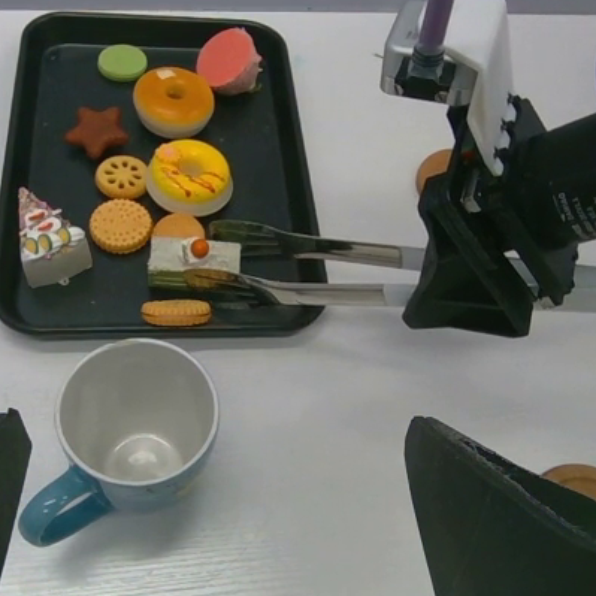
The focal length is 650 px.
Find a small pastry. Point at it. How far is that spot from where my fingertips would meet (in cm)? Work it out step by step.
Where the fingertips would meet: pixel (218, 427), depth: about 14.9 cm
Small pastry: pixel (171, 90), depth: about 54.4 cm
Forward = object depth - fingertip depth = 54.4 - 14.9 = 39.5 cm
Right of the fingertips: about -5.2 cm
Down from the fingertips: about -24.0 cm
Total distance = sqrt(forward^2 + right^2 + down^2) = sqrt(39.5^2 + (-5.2)^2 + (-24.0)^2) = 46.5 cm
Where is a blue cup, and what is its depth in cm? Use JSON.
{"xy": [135, 414], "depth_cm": 39.5}
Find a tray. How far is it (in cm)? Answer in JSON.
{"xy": [87, 309], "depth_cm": 46.8}
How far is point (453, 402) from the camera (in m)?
0.464
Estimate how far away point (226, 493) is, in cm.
41.6
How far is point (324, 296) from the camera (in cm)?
44.5
